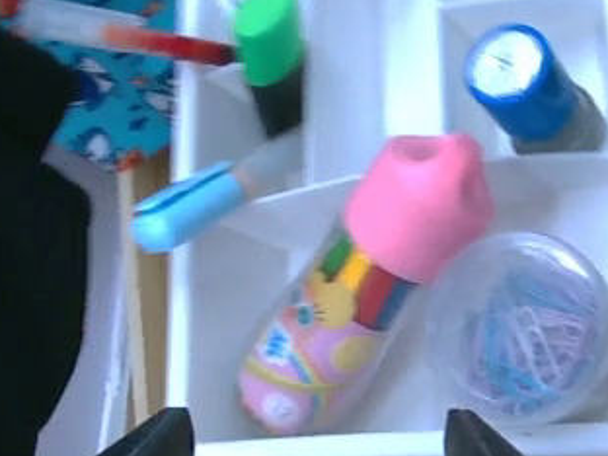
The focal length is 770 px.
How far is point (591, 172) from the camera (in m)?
0.267
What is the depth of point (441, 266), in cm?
24.6
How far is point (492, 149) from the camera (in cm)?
29.3
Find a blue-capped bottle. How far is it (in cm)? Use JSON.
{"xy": [521, 82], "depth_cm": 23.2}
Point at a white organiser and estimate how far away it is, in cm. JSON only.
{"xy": [394, 0], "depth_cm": 34.0}
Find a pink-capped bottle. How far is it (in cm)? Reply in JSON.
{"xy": [419, 203], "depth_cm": 23.4}
